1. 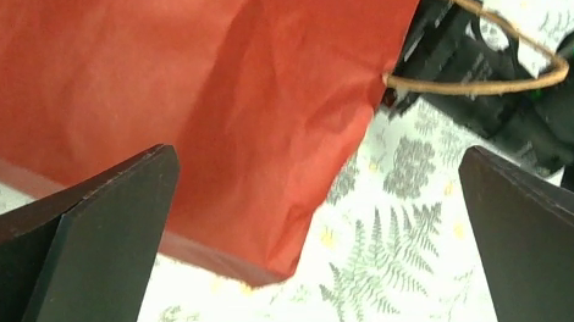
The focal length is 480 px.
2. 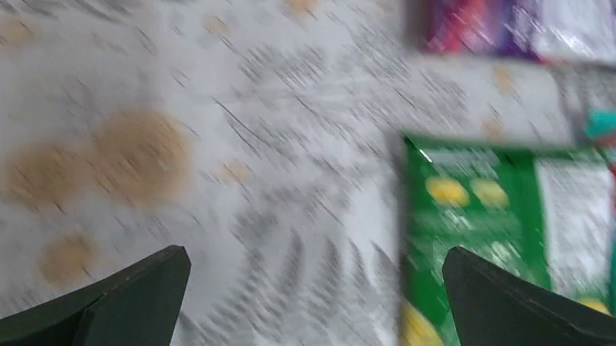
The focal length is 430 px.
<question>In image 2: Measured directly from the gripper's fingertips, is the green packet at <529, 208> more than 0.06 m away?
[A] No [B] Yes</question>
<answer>B</answer>
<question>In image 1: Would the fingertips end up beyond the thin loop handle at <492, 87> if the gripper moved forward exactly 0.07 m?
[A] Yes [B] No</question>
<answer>B</answer>
